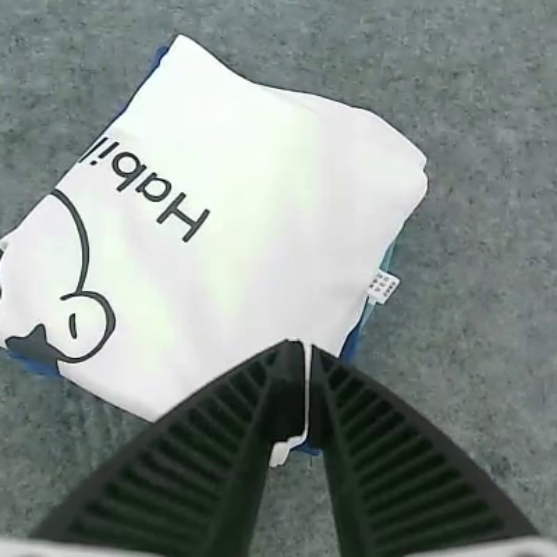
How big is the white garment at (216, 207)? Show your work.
Physical size: about 15.7 cm
Edges: (115, 402), (278, 90)
Size in the image = sqrt((278 - 115)^2 + (402 - 90)^2) = 352 px
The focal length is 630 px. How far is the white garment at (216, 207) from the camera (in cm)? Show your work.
Depth = focal length * physical size / size in the image = 630 * 15.7 / 352 = 28.1 cm
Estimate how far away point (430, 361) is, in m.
0.369
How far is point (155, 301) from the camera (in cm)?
25.5
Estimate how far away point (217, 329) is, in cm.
25.6
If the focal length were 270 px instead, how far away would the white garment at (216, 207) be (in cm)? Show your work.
Depth = focal length * physical size / size in the image = 270 * 15.7 / 352 = 12.0 cm
